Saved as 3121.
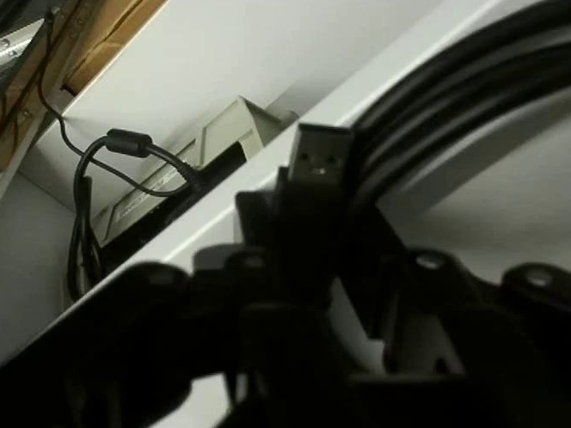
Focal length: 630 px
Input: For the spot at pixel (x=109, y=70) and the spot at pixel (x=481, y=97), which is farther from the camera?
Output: the spot at pixel (x=109, y=70)
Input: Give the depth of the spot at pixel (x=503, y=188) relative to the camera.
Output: 180 mm
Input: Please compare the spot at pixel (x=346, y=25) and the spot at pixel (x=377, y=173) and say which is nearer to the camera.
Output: the spot at pixel (x=377, y=173)
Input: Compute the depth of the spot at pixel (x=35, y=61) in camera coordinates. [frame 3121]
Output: 584 mm
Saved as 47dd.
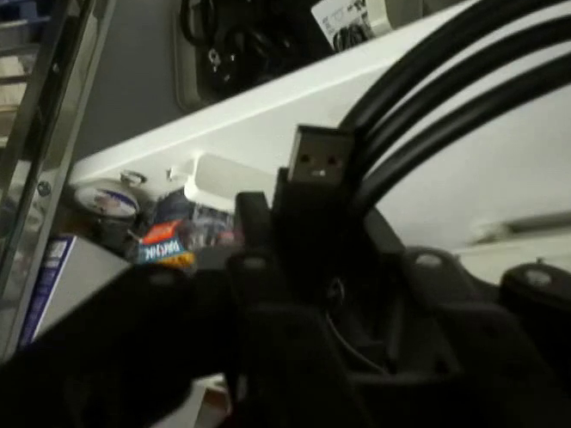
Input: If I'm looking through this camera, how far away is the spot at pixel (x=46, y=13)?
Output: 487 mm
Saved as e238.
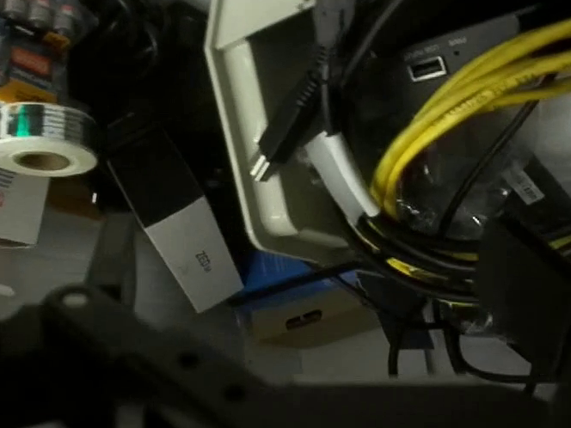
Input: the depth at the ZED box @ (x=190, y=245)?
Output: 472 mm
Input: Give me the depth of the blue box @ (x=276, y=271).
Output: 532 mm
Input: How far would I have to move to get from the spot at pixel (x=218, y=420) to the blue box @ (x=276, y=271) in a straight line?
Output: 454 mm
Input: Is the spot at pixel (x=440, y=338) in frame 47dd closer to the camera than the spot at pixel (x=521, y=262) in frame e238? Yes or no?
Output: yes
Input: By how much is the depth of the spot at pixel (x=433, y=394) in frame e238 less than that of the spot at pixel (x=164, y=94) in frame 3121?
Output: 436 mm
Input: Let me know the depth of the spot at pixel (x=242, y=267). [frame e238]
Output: 529 mm
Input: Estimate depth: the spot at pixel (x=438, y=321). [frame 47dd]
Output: 113 mm
